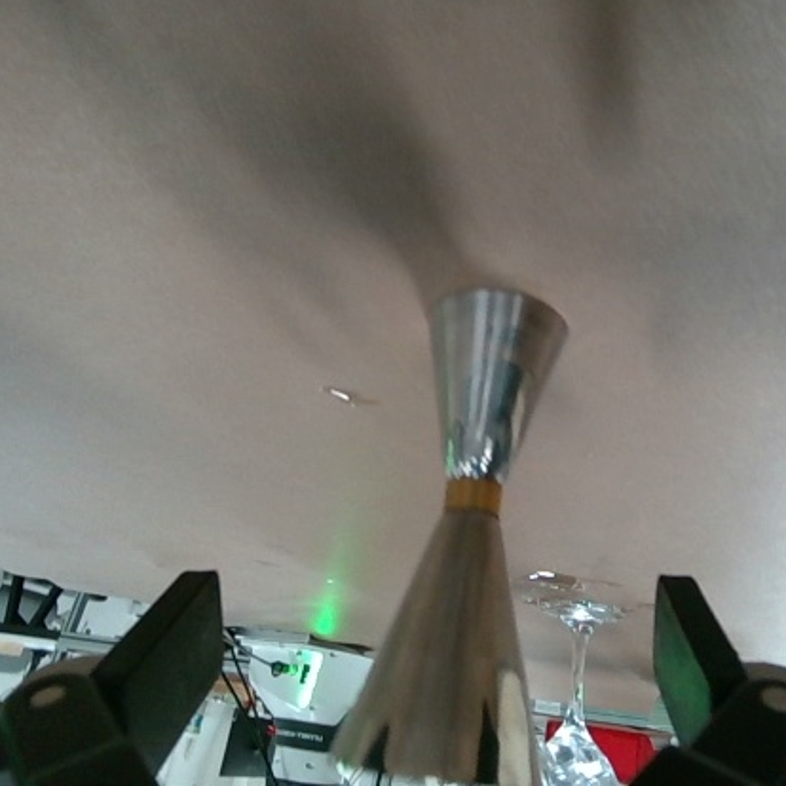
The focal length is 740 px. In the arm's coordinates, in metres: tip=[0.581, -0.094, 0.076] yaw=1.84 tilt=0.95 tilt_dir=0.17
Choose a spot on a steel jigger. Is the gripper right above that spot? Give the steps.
Steel jigger: at (485, 445)
Where the gripper would land: (448, 541)
Gap right in the image ≈ 0.005 m
Gap up in the image ≈ -0.004 m
Image right, in the arm's axes = (cos(yaw), sin(yaw)) = (cos(1.84), sin(1.84)) = (-0.266, 0.964)
Image up, in the arm's axes = (-sin(yaw), cos(yaw)) = (-0.964, -0.266)
Move = gap right · image right + gap up · image up = 0.005 · (-0.266, 0.964) + (-0.004) · (-0.964, -0.266) = (0.003, 0.006) m
Goal = tip + move = (0.581, -0.094) + (0.003, 0.006) = (0.584, -0.088) m
Distance to move = √(0.003² + 0.006²) = 0.007 m
Lined up (within 0.02 m)? 0.007 < 0.02, so yes
